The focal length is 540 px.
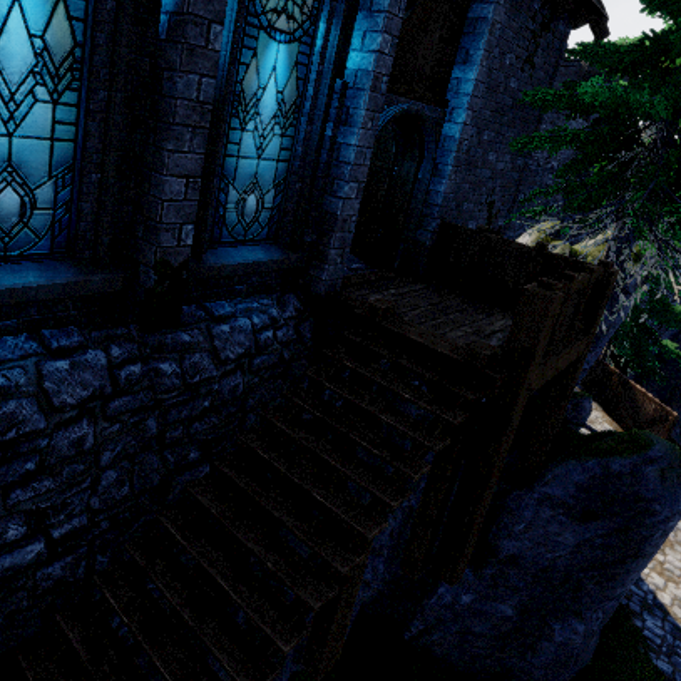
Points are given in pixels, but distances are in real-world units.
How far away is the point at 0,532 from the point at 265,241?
4377 millimetres

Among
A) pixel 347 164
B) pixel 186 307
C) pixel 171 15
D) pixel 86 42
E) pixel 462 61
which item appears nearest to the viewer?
pixel 86 42

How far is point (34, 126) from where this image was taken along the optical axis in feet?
13.4

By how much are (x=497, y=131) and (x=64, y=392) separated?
33.5ft

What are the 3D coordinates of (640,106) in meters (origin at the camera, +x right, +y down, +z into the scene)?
(4.51, -3.63, 8.44)

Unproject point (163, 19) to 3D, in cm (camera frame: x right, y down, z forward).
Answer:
(-165, -300, 447)

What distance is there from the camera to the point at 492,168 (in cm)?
1202

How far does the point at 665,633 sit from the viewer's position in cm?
1556

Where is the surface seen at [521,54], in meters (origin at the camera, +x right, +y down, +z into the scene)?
(3.68, -5.94, 10.90)

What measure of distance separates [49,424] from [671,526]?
10.3 m

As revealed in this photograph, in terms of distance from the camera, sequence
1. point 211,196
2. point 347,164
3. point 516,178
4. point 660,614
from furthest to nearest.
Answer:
point 660,614
point 516,178
point 347,164
point 211,196

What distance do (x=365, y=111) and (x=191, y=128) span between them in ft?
9.48

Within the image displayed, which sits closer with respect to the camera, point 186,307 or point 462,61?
point 186,307

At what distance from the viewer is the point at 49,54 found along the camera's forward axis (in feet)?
12.9

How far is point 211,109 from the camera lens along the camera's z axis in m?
5.39

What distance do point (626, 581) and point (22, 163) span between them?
12556 millimetres

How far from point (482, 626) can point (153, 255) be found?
9507 mm

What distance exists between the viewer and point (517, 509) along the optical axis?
1010 centimetres

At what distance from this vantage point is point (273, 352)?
23.7 ft

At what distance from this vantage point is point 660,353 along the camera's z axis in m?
28.7

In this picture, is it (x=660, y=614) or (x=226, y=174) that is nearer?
(x=226, y=174)

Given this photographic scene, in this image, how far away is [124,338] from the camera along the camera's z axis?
5469 mm

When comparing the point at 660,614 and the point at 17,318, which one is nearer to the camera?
the point at 17,318
